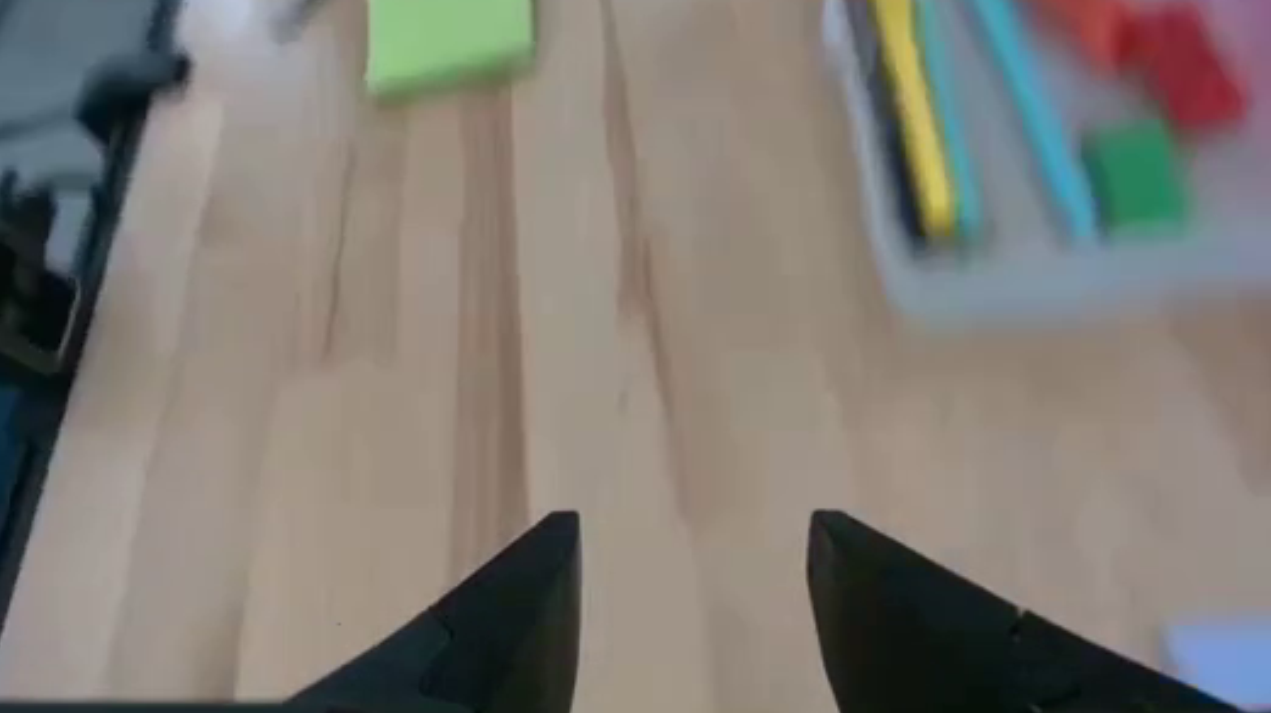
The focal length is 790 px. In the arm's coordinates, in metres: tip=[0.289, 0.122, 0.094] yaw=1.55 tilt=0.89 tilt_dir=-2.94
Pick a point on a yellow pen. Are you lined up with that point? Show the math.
Yellow pen: pixel (909, 74)
Spot straight below the gripper: (768, 673)
Error right in the image ≈ 0.067 m
Error up in the image ≈ 0.194 m
Image right, in the arm's axes = (cos(yaw), sin(yaw)) = (cos(1.55), sin(1.55)) = (0.021, 1.000)
Image up, in the arm's axes = (-sin(yaw), cos(yaw)) = (-1.000, 0.021)
Move = error right * image right + error up * image up = 0.067 * (0.021, 1.000) + 0.194 * (-1.000, 0.021) = (-0.193, 0.071) m
New position = tip + move = (0.289, 0.122) + (-0.193, 0.071) = (0.096, 0.193) m
Distance to move = sqrt((-0.193)^2 + 0.071^2) = 0.206 m
Lined up (within 0.02 m)? 0.206 >= 0.02, so no
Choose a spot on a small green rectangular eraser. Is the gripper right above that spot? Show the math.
Small green rectangular eraser: pixel (449, 8)
Spot straight below the gripper: (768, 673)
Error right in the image ≈ -0.112 m
Error up in the image ≈ 0.284 m
Image right, in the arm's axes = (cos(yaw), sin(yaw)) = (cos(1.55), sin(1.55)) = (0.021, 1.000)
Image up, in the arm's axes = (-sin(yaw), cos(yaw)) = (-1.000, 0.021)
Move = error right * image right + error up * image up = -0.112 * (0.021, 1.000) + 0.284 * (-1.000, 0.021) = (-0.286, -0.106) m
New position = tip + move = (0.289, 0.122) + (-0.286, -0.106) = (0.003, 0.016) m
Distance to move = sqrt((-0.286)^2 + (-0.106)^2) = 0.305 m
Lined up (within 0.02 m)? 0.305 >= 0.02, so no
